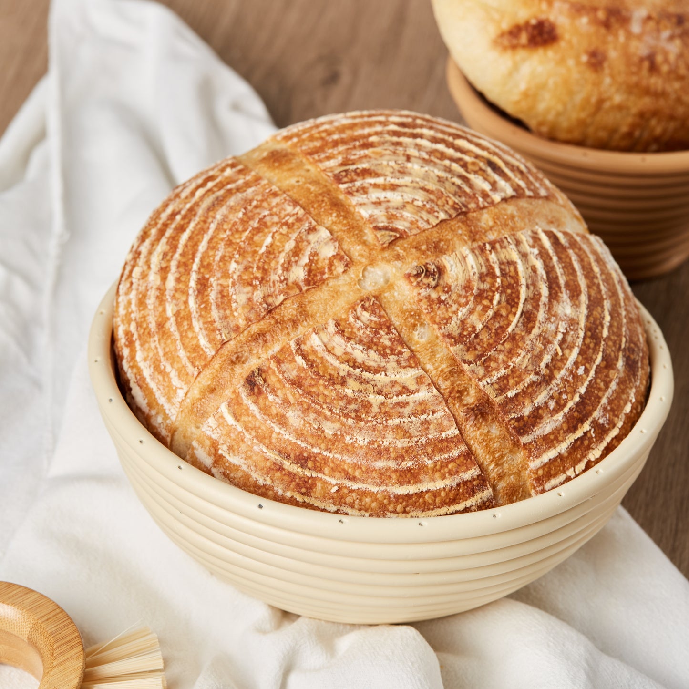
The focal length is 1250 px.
Is the round sourdough loaf at <378, 322> more than 0.4 meters in width? Return a boolean.
False
From the camera, how far is the round sourdough loaf at <378, 322> (m)?
0.469 meters.
